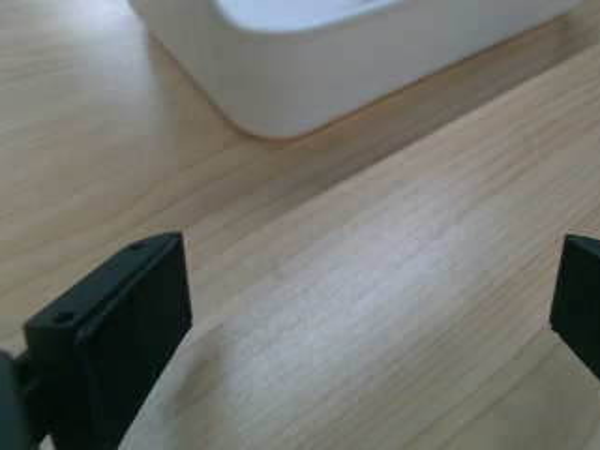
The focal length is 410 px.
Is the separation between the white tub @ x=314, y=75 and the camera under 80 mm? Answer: no
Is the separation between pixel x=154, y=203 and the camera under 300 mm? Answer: yes
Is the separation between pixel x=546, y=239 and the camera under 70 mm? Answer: no
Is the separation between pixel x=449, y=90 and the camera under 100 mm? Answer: no
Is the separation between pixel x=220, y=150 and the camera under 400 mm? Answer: yes
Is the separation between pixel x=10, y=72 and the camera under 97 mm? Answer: no
